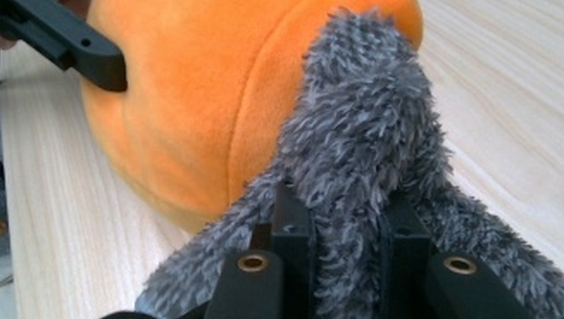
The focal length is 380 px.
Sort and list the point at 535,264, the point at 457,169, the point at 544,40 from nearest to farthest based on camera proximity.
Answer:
1. the point at 535,264
2. the point at 457,169
3. the point at 544,40

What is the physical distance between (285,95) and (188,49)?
40mm

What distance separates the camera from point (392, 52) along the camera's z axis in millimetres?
90

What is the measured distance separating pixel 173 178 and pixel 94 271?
3.14 inches

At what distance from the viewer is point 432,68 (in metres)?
0.234

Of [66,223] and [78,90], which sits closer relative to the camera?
[66,223]

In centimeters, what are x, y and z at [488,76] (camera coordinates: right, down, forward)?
(12.4, -5.0, 22.1)

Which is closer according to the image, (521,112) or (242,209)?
(242,209)

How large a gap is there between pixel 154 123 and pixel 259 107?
4.2 cm

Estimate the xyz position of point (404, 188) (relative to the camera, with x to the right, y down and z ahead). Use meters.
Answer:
(0.030, 0.007, 0.089)

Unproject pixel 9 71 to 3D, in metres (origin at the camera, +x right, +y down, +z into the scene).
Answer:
(-0.218, -0.070, 0.311)

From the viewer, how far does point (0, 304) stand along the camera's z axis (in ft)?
0.952

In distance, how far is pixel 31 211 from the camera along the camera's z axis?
215mm

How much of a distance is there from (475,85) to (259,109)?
15.9 centimetres

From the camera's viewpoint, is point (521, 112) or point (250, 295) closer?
point (250, 295)

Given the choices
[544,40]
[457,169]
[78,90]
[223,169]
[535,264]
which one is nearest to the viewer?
[535,264]

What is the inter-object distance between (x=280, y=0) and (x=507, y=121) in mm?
146

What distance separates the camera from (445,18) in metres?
0.263

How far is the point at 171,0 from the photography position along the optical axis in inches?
5.39

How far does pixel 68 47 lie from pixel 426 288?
0.127m

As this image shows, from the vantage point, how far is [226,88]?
12.6cm

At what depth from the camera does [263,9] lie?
0.128 m

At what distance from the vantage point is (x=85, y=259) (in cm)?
18.9
